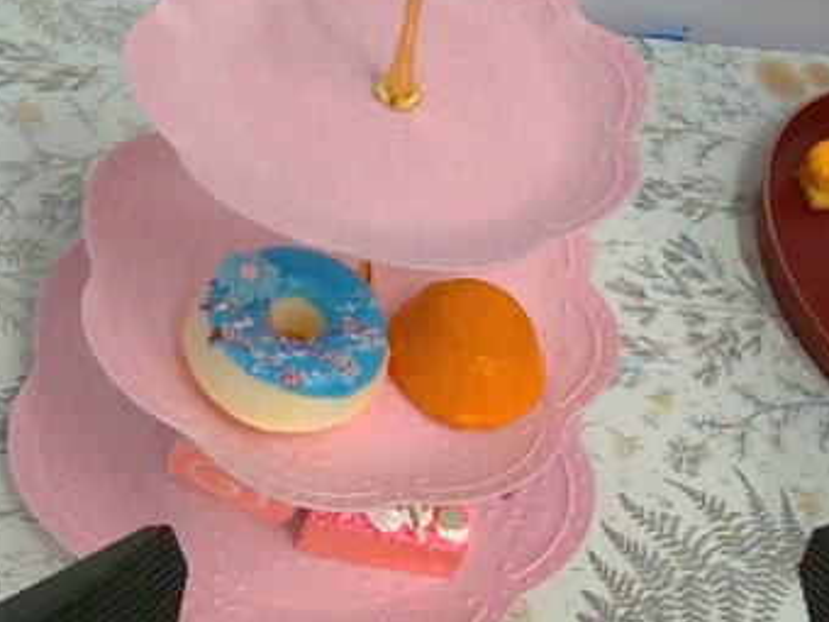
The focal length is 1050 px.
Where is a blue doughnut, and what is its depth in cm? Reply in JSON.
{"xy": [330, 364], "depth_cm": 34.7}
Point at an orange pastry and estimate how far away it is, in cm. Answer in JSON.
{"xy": [466, 352], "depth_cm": 37.9}
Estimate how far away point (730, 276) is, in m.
0.624
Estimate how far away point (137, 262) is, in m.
0.373
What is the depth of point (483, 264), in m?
0.279
